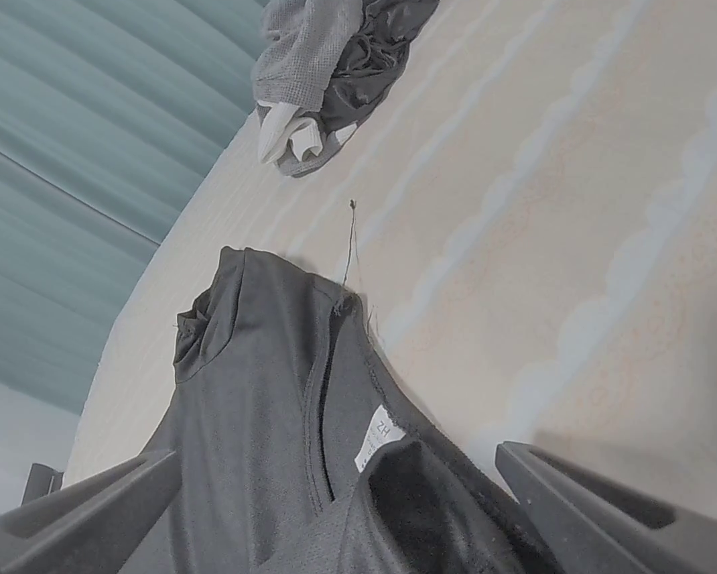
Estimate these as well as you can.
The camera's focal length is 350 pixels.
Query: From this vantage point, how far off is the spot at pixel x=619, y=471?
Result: ~8.2 cm
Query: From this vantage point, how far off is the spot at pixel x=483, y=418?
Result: ~12.3 cm
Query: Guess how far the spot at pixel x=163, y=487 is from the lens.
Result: ~7.8 cm
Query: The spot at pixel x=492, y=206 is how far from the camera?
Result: ~16.6 cm
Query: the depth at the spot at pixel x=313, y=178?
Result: ~35.4 cm
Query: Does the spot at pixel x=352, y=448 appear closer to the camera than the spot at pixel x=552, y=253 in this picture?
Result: Nope
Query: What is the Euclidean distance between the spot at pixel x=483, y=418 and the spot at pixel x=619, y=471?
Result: ~5.1 cm
